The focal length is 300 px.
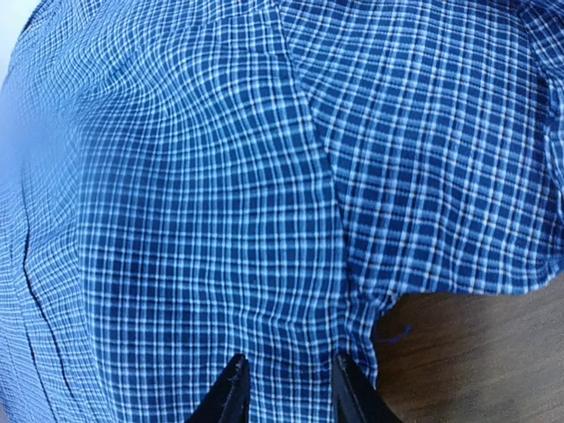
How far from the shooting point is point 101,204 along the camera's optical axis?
10.5 cm

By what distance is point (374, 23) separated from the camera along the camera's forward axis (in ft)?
0.307

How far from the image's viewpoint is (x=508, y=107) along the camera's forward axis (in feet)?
0.256

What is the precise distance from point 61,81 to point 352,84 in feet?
0.651

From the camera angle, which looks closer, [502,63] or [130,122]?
[502,63]

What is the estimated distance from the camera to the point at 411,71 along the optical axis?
0.291 feet

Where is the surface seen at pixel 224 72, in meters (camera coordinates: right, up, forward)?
(-0.024, 0.052, 0.105)

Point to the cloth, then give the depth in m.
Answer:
(204,194), 0.112 m

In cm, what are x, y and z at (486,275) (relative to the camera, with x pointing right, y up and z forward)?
(6.2, -2.0, 7.7)

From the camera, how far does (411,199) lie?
0.085 meters

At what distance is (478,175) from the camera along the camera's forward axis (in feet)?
0.258

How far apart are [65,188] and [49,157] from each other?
42 millimetres

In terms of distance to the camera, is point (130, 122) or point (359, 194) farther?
point (130, 122)

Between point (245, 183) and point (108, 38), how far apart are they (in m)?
0.122

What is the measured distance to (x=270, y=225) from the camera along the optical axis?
0.327ft

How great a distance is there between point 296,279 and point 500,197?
0.071 m

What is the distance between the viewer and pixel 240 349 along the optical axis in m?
0.101
